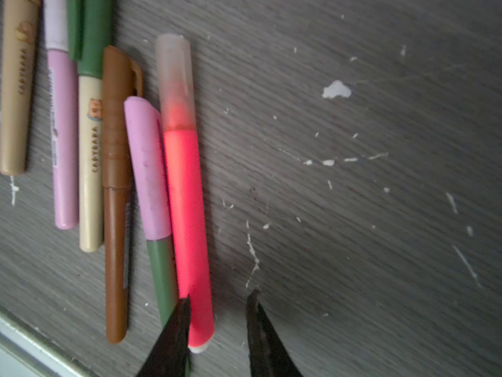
Query: What's the grasp width for the red marker near x=176, y=92 (mm)? No need to be exact. Tell me briefly.
Result: The breadth of the red marker near x=176, y=92 is about 15mm.
Query: What distance separates the purple pen near x=61, y=66 from the camera (mm)? No need to be exact. Answer in a sentence.
Result: By my estimate, the purple pen near x=61, y=66 is 99mm from the camera.
Query: From this vantage point, how far off is the red marker near x=176, y=92 (mm)? No need to be exact. Answer in a sentence.
Result: From where the picture was taken, the red marker near x=176, y=92 is about 91mm away.
